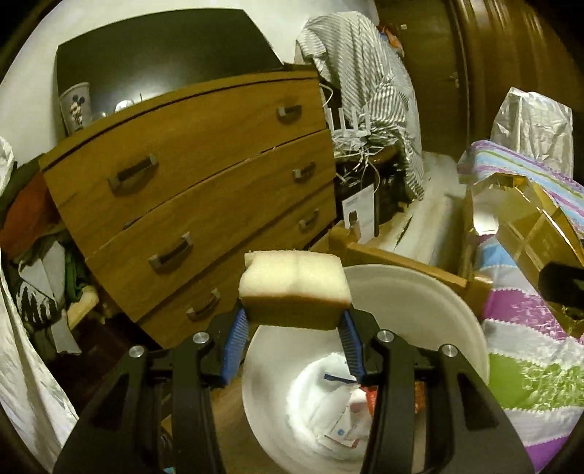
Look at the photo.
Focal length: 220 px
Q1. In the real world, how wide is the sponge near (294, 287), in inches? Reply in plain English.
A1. Edge to edge, the sponge near (294, 287) spans 2.0 inches.

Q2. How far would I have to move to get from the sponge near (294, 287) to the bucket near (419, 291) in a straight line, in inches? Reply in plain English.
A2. Straight-line distance, the sponge near (294, 287) to the bucket near (419, 291): 8.2 inches.

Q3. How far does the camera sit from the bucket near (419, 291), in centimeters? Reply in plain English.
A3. The camera sees the bucket near (419, 291) at a depth of 23.4 centimeters.

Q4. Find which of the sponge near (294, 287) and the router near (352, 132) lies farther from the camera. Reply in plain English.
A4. Of the sponge near (294, 287) and the router near (352, 132), the one farther from the camera is the router.

